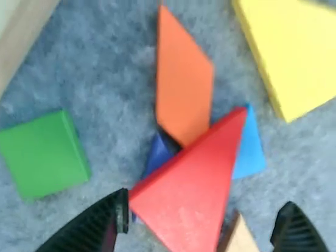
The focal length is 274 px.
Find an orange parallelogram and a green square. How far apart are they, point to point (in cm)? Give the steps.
Orange parallelogram: at (182, 91), depth ≈ 12.3 cm
Green square: at (42, 153), depth ≈ 12.8 cm
Offset across the image ≈ 7.0 cm
Depth offset = 12.8 − 12.3 = 0.5 cm
Total distance = √(offset across the image² + depth offset²) = √(7.0² + 0.5²) = 7.0 cm
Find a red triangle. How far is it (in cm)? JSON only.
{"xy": [193, 195], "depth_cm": 13.0}
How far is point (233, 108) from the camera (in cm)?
13.6
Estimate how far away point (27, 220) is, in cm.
14.7
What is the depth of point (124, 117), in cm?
13.4
